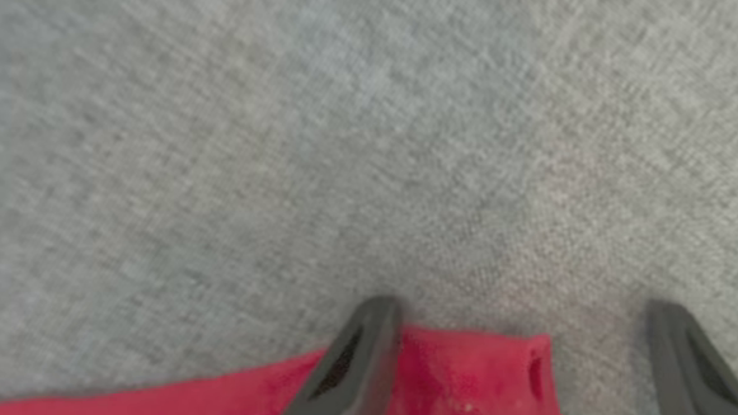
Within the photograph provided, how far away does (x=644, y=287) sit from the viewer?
0.284 ft

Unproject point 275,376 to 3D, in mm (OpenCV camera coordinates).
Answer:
(-14, 26, 97)

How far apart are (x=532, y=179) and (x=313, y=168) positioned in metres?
0.031

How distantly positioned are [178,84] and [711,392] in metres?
0.083

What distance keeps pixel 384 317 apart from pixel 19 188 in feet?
0.184

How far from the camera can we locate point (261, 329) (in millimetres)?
98

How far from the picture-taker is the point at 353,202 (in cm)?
9.2

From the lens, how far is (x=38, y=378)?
106 millimetres

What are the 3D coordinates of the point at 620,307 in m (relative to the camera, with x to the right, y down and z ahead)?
(0.037, 0.015, 0.088)

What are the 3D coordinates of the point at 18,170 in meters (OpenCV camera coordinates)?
(-0.049, -0.005, 0.100)

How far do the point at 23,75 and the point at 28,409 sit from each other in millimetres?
49

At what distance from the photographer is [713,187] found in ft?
0.274

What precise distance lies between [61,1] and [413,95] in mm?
49

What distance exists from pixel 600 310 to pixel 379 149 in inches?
1.58

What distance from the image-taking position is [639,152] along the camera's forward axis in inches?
3.33

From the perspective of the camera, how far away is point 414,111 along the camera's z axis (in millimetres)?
89

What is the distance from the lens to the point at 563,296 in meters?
0.089

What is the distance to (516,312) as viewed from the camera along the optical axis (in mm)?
90
